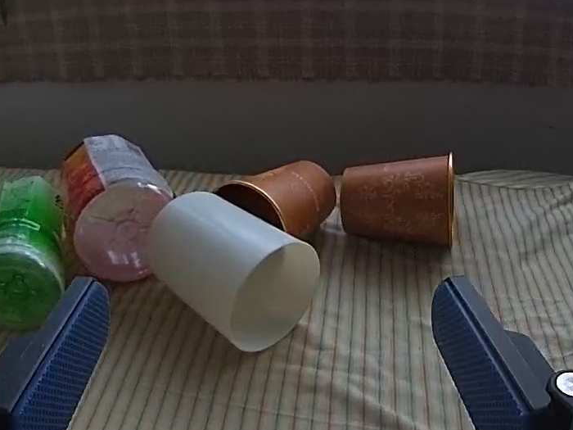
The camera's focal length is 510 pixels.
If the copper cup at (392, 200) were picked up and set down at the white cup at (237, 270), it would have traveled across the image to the left.
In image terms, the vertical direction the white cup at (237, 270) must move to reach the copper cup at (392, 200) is up.
